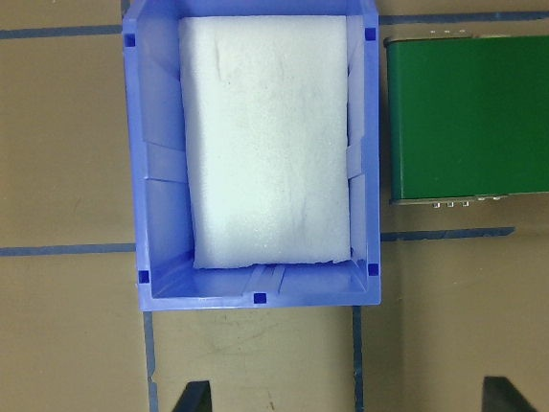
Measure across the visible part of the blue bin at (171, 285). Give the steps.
Physical span ≈ 20.1 cm
Opposite edges: (131, 155), (377, 153)
Span in pixels = √((377 − 131)² + (155 − 153)²) = 246 px
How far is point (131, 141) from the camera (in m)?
0.362
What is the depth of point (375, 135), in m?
0.364
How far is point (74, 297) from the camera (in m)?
0.508
